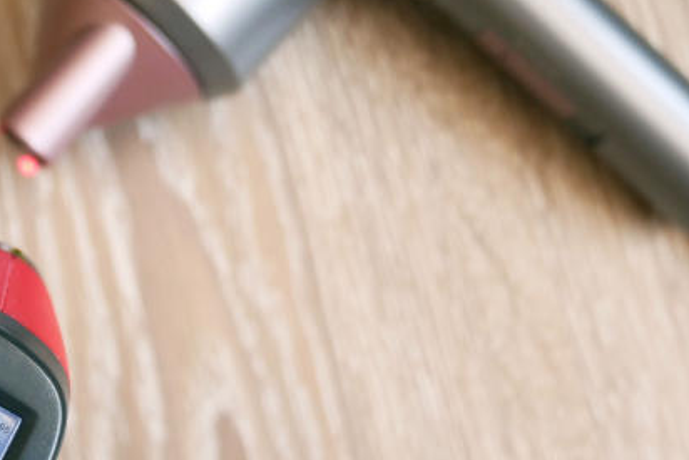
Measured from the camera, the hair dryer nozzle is 500 mm away.
